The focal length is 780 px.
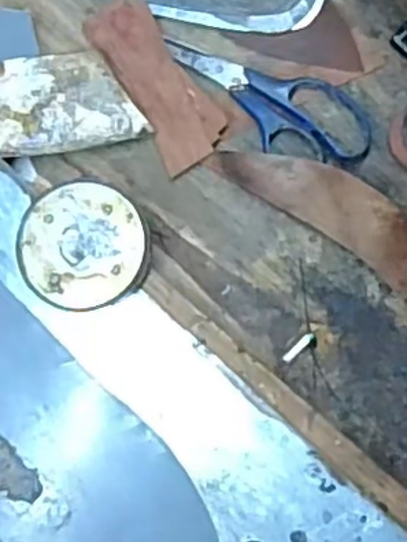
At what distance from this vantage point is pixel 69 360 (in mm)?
482

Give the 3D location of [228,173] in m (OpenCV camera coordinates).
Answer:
(0.016, -0.065, 0.505)

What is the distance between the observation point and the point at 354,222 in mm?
488

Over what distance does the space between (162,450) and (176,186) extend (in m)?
0.17

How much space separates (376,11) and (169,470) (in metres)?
0.33

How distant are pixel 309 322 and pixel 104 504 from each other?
0.542 ft

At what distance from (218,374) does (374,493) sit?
0.368 feet

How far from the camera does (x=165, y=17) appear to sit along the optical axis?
1.691ft

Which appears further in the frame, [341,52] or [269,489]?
[341,52]

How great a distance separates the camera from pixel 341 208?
1.599ft

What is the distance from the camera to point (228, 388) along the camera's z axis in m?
0.47

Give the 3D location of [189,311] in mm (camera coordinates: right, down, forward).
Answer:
(-8, 24, 481)

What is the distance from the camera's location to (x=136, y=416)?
477mm

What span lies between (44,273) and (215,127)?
14.6 cm

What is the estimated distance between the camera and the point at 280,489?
0.47 metres

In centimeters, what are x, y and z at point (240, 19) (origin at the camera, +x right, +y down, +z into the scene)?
(2.5, -17.0, 51.1)

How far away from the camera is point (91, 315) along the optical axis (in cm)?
47.8

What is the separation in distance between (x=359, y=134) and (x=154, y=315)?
0.18 m

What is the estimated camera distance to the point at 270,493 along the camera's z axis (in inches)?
18.34
